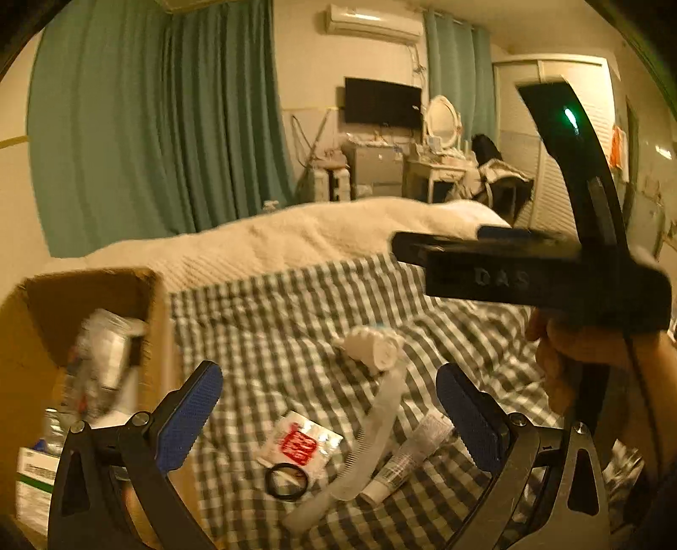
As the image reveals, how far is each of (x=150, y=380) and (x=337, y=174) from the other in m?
1.783

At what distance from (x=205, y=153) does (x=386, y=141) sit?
1537mm

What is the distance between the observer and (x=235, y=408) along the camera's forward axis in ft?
0.786

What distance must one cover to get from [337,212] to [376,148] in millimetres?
1545

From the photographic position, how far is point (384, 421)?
0.717 feet

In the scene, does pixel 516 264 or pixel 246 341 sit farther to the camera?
pixel 246 341

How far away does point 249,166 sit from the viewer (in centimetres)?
191.4

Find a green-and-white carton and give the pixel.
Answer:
(36, 482)

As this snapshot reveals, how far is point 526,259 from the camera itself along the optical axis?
0.223 ft

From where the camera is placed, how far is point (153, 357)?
0.484 feet

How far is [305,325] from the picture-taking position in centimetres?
33.4

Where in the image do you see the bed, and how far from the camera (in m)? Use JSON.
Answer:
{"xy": [262, 321], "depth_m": 0.337}

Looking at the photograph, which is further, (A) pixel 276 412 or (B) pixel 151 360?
(A) pixel 276 412

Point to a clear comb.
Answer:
(372, 427)

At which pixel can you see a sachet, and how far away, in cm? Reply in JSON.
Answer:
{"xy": [301, 443], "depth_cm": 20.7}

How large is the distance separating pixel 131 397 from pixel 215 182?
218.3 centimetres

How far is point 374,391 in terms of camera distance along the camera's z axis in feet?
0.815

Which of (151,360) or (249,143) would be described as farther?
(249,143)

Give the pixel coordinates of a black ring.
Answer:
[286,480]

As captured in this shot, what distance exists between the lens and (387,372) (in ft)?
0.850

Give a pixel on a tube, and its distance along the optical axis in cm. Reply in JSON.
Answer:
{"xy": [406, 459], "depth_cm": 18.0}

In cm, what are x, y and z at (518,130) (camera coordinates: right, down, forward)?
(187.7, -157.9, 168.0)

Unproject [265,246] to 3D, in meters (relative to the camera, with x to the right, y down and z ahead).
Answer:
(-0.104, -0.073, 0.420)
